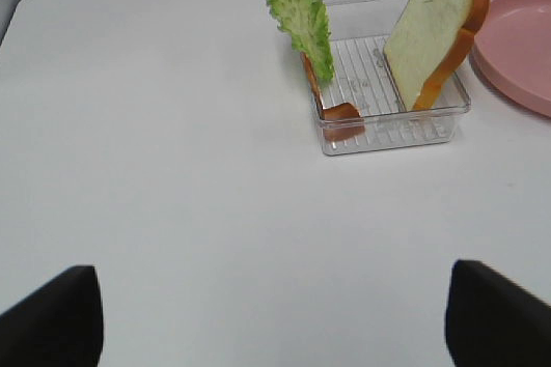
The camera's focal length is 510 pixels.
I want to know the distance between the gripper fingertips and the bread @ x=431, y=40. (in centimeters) approximately 40.5 cm
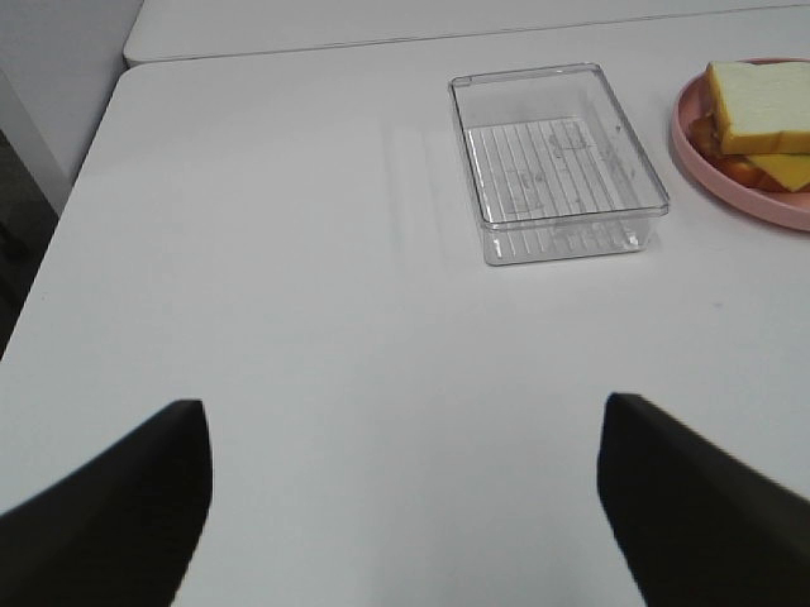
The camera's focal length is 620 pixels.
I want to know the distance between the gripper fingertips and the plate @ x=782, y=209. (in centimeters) approximately 45.0 cm
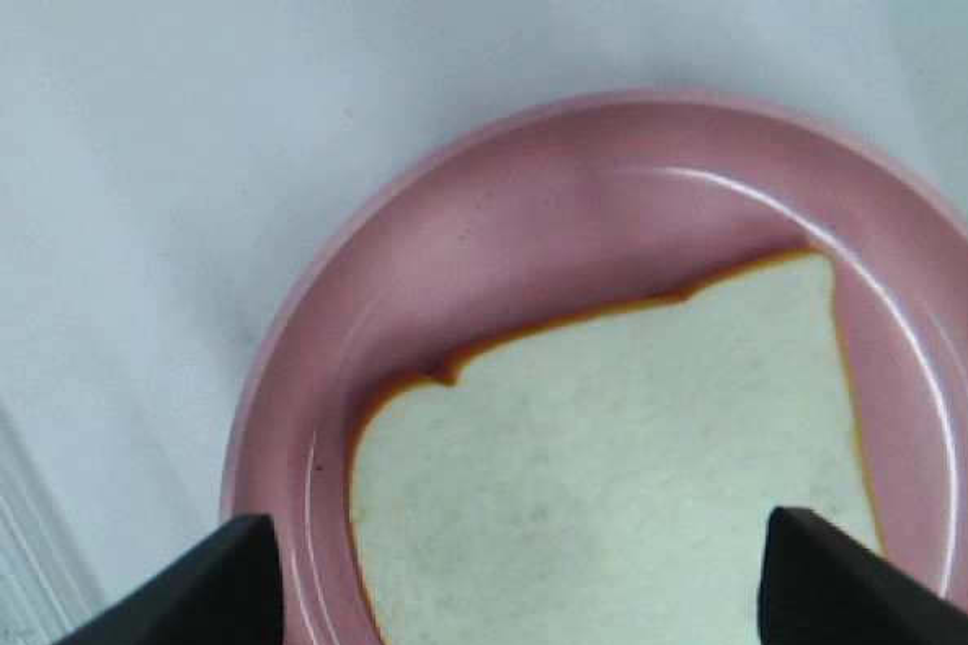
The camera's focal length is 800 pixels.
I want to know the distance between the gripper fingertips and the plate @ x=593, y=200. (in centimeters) approximately 11.5 cm
